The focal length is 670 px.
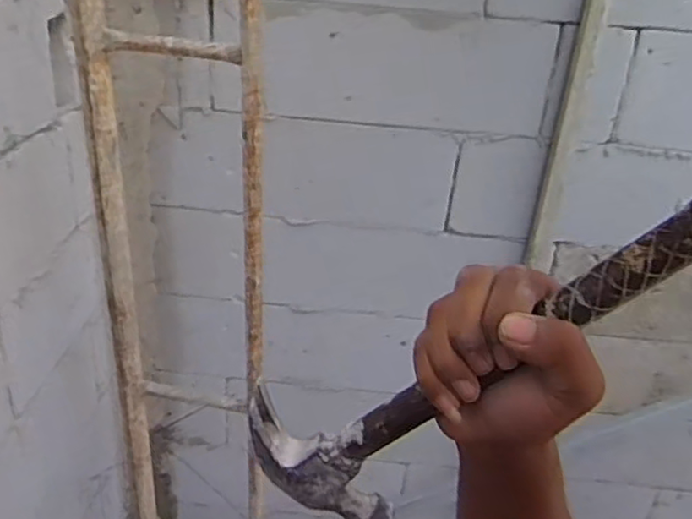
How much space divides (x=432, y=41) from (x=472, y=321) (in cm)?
103.0

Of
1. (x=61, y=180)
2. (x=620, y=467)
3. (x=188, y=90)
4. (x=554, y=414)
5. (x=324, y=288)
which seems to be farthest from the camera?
(x=620, y=467)

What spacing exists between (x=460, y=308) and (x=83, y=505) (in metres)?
1.326

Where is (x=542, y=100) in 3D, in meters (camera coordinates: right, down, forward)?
(0.367, -0.297, 1.262)

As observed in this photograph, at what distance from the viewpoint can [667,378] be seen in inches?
60.45

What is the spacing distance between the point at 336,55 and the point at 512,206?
1.496ft

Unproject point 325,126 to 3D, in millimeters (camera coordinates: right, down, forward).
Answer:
(-40, -259, 1311)

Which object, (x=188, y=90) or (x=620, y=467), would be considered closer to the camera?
(x=188, y=90)

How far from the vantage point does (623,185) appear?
1343 millimetres

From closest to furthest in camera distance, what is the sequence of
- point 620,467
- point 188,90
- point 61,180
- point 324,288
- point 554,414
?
point 554,414 → point 61,180 → point 188,90 → point 324,288 → point 620,467

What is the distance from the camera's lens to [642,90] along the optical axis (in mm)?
1256

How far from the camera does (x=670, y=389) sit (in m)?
1.543

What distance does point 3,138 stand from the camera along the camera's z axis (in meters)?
0.956

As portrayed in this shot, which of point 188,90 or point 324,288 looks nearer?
point 188,90

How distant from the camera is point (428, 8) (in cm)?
122.1

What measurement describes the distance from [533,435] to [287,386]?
50.65 inches

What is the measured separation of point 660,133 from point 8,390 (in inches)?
49.23

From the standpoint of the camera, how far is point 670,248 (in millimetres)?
276

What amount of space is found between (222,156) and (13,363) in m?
0.543

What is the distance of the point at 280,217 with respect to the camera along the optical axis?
55.34 inches

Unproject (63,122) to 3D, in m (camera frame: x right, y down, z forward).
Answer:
(-0.486, -0.236, 1.150)

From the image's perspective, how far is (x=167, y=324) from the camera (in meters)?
1.556

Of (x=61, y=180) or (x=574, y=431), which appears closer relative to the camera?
(x=61, y=180)
